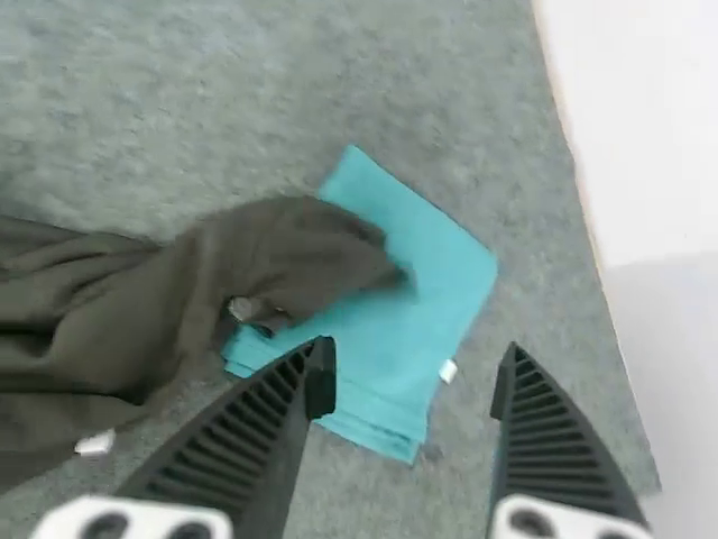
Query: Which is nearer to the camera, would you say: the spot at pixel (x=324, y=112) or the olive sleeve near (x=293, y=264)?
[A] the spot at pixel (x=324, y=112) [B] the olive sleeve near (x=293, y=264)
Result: [B]
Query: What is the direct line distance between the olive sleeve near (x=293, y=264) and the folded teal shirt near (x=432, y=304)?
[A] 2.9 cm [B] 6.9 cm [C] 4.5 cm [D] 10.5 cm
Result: [D]
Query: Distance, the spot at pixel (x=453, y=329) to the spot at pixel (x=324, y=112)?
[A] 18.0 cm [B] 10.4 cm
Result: [A]
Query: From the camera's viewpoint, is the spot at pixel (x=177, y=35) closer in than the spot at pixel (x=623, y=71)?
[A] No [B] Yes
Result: [B]
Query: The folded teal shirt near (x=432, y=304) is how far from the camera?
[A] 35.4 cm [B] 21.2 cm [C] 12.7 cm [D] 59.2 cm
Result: [A]
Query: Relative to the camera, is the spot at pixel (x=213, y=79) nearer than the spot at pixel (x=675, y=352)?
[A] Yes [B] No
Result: [A]
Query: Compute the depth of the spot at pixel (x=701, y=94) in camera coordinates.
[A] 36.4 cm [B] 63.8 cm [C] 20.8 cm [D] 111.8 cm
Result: [A]
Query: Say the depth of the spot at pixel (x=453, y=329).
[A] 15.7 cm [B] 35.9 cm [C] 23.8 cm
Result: [B]
